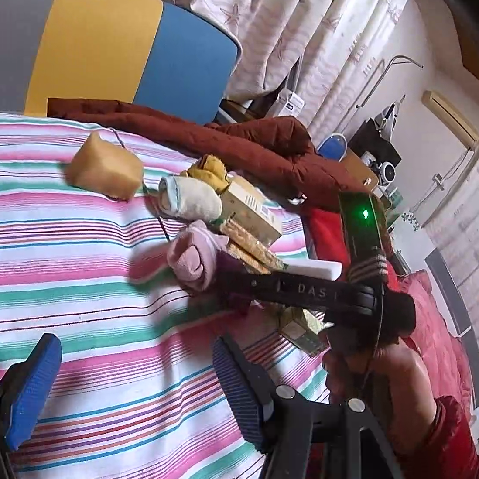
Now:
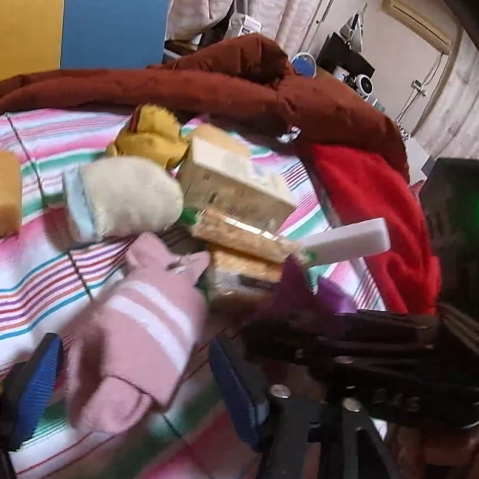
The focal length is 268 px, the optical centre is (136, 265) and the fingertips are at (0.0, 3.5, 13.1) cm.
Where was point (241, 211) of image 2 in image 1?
[249, 229]
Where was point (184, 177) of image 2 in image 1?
[222, 199]
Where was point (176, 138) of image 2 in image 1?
[223, 178]
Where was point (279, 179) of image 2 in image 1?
[278, 220]
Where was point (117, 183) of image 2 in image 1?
[194, 190]
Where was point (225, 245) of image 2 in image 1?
[236, 242]
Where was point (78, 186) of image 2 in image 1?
[173, 185]
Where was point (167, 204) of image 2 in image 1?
[215, 208]
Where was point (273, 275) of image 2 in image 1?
[263, 270]
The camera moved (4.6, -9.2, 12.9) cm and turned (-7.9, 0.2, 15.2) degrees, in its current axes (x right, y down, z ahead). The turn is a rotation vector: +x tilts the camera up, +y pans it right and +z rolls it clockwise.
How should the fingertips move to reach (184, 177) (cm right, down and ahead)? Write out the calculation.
In image 1: (222, 199)
Lens distortion: too large to triangulate
Depth ≈ 19.2 cm
Right of the camera ≈ 3.6 cm
Down from the camera ≈ -6.6 cm
From the fingertips = (right, down, depth) - fingertips = (3.6, -6.6, 19.2) - (0.0, 3.5, 13.1) = (3.6, -10.1, 6.1) cm
Between the fingers? no
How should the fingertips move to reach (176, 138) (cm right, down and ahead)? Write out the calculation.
In image 1: (223, 178)
Lens distortion: too large to triangulate
Depth ≈ 19.7 cm
Right of the camera ≈ 3.2 cm
Down from the camera ≈ -10.2 cm
From the fingertips = (right, down, depth) - fingertips = (3.2, -10.2, 19.7) - (0.0, 3.5, 13.1) = (3.2, -13.7, 6.6) cm
Between the fingers? no
